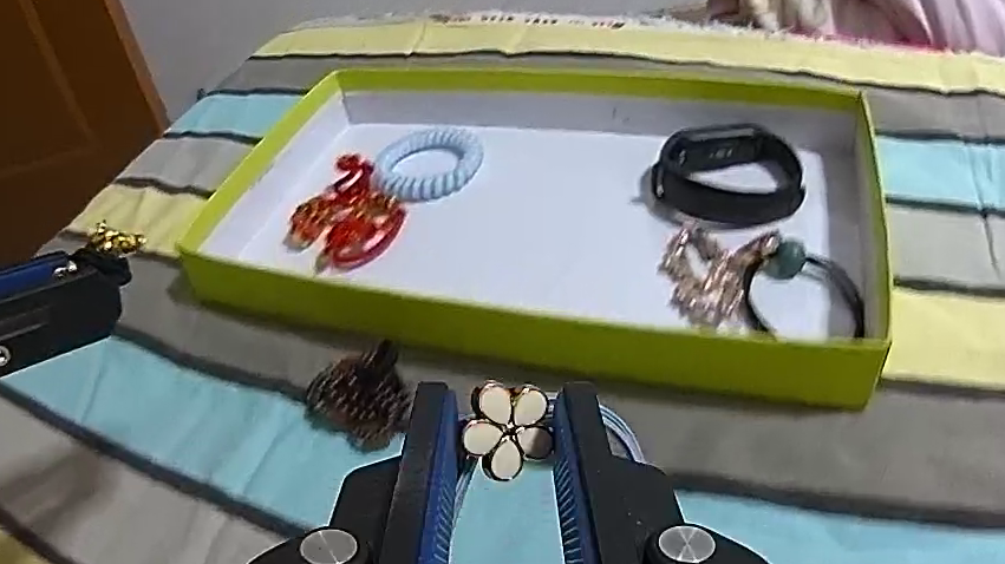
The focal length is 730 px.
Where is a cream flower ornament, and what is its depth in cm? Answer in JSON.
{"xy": [506, 431], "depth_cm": 11.6}
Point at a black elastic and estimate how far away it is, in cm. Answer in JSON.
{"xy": [710, 149], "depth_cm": 31.2}
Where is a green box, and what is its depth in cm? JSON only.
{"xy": [821, 372], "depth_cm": 20.8}
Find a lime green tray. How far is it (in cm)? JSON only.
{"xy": [565, 223], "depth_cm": 30.8}
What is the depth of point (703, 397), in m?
0.23
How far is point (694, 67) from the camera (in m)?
0.39
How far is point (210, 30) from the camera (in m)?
1.34
